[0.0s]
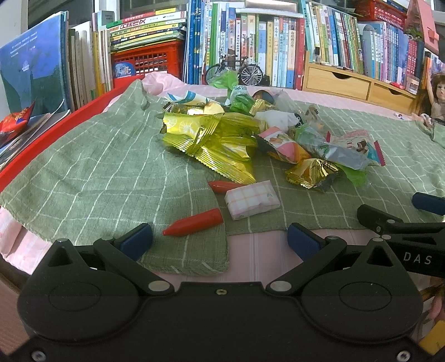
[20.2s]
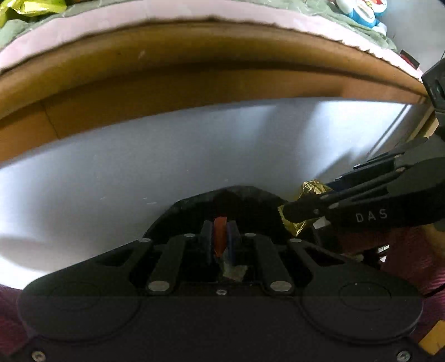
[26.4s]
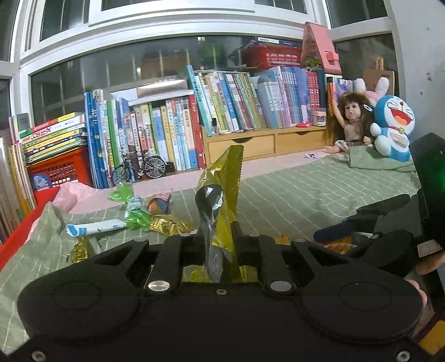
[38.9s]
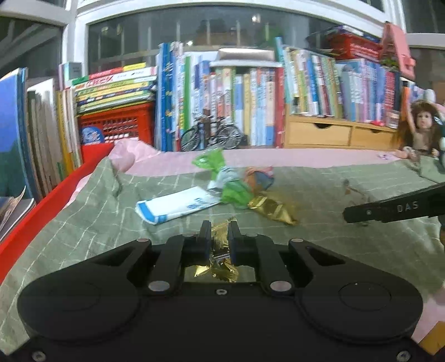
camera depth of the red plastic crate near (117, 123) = 477 millimeters
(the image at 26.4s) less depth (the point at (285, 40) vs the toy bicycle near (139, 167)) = the toy bicycle near (139, 167)
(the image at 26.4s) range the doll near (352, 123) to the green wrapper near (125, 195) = 718 millimeters
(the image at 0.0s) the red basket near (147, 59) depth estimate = 499 millimeters
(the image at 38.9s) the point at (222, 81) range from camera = 521 millimeters
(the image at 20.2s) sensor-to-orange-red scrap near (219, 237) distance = 122 millimeters
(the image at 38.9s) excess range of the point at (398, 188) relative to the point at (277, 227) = 76 millimeters
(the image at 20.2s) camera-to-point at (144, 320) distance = 42 millimeters
